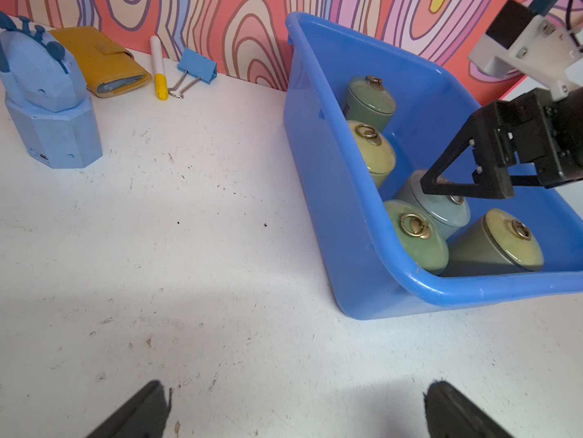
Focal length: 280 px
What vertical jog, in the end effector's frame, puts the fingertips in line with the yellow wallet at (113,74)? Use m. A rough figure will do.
For the arm to point straight at the yellow wallet at (113,74), its up/down shift in the tool frame is 0.11 metres up.
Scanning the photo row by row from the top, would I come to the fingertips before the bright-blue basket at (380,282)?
No.
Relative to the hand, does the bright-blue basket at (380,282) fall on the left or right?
That's right.
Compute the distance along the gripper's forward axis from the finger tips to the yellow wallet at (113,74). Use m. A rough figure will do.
0.32 metres along the approach axis.
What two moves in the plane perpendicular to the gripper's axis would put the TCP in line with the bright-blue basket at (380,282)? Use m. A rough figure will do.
Go 0.07 metres to the right and 0.04 metres down.
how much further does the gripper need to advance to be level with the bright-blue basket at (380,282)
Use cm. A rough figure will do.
12 centimetres or so.
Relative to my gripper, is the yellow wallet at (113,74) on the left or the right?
It's left for the yellow wallet at (113,74).
